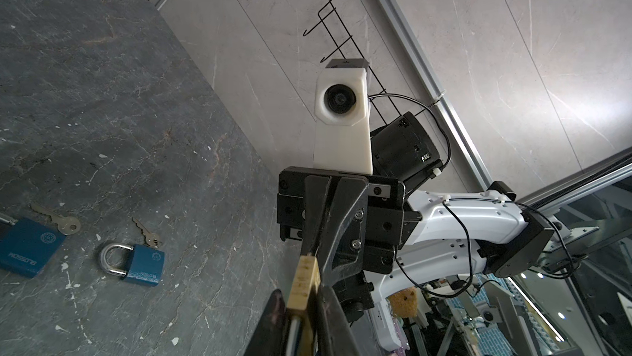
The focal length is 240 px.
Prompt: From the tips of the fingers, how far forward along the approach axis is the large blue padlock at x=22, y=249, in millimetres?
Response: 85

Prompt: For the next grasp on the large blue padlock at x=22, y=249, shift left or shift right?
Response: left

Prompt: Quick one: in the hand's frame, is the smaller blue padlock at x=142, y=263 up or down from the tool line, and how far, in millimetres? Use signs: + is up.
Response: -118

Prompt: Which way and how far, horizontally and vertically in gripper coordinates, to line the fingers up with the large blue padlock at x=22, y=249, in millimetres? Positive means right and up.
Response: (-225, -53)

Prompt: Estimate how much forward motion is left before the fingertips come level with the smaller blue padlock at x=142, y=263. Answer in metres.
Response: 0.132

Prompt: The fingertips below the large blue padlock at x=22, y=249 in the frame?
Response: yes

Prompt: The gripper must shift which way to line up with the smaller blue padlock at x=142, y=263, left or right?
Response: left

